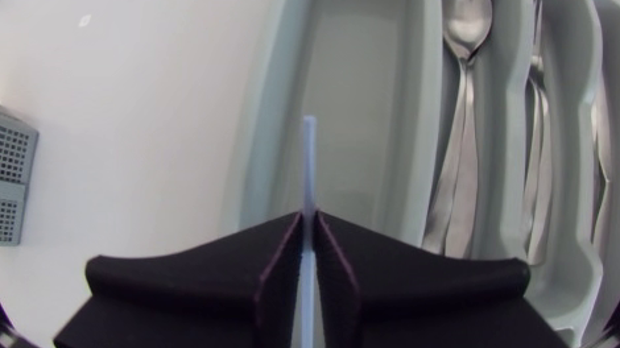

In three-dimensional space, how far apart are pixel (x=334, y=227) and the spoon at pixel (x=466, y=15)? 17.1 centimeters
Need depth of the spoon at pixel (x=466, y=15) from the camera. 15.8 centimeters
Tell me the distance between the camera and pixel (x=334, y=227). 8.0 centimeters
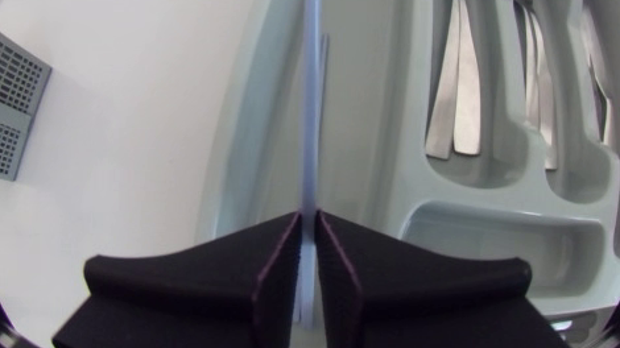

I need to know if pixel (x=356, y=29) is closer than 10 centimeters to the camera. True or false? false
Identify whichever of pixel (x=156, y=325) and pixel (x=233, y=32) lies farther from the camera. pixel (x=233, y=32)
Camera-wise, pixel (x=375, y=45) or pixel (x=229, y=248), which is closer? pixel (x=229, y=248)
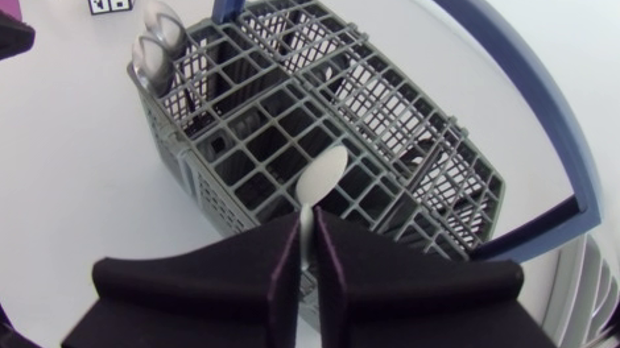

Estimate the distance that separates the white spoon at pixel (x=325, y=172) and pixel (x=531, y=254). 10.6 centimeters
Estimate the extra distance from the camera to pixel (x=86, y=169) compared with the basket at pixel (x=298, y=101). 5.8 centimeters
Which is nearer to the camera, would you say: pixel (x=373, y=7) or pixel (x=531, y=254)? pixel (x=531, y=254)
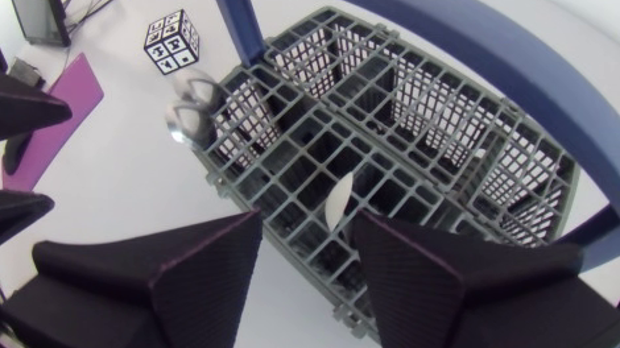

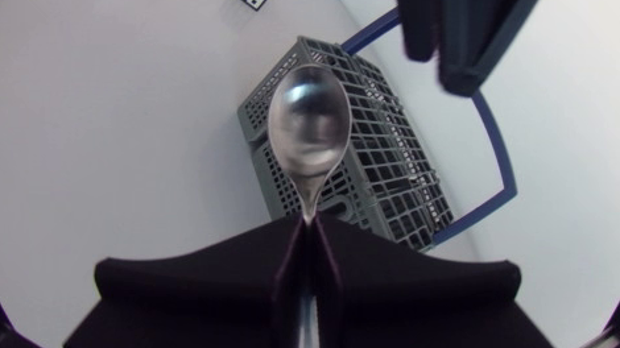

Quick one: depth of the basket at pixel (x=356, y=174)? 22.3 centimeters
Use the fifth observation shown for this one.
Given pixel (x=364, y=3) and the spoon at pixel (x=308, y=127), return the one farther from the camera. pixel (x=364, y=3)
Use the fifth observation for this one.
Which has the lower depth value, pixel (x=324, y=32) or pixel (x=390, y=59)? pixel (x=324, y=32)
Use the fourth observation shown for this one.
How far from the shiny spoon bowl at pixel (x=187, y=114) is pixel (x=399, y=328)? 15.3 centimeters
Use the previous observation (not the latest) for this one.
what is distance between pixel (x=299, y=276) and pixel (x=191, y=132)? 15.5 centimeters
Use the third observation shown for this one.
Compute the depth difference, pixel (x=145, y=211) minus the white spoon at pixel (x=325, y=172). 10.2 centimeters
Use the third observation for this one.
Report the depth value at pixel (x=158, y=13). 12.9 centimeters
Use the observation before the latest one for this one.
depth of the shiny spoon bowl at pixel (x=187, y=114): 16.3 centimeters
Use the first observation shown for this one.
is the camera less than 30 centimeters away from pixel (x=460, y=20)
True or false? true
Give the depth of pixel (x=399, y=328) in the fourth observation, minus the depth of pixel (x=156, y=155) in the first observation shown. -11.2 centimeters
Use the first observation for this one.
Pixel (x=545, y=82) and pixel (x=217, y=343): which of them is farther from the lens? pixel (x=545, y=82)
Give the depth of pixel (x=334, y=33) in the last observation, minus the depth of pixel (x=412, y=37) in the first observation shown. 49.9 centimeters
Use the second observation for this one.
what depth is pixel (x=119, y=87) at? 20.4 centimeters
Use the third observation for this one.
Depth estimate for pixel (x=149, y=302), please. 4.2 centimeters
